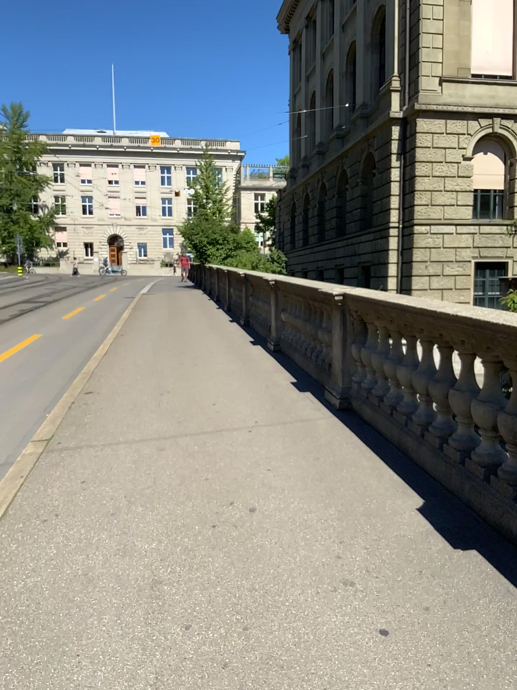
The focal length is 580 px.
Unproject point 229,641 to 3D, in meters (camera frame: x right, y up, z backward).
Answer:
(-0.11, -1.10, -2.14)

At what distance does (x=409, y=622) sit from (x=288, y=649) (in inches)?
19.0

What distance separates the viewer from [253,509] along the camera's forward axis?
3213mm

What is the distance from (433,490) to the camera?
336cm

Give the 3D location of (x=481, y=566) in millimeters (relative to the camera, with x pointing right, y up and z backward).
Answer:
(981, -983, -2557)

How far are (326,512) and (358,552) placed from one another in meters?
0.45

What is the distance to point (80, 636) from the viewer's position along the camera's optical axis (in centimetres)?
220

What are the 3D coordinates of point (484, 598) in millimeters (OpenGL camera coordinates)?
(907, -1028, -2334)

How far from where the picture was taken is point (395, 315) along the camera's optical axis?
395 centimetres

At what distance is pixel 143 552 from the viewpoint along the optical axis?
9.19ft

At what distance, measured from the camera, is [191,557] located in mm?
2727

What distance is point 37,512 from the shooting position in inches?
129

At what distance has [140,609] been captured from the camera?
7.72 feet

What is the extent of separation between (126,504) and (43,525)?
0.46 m

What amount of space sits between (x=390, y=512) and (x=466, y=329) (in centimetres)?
105

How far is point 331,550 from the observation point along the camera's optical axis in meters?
2.74
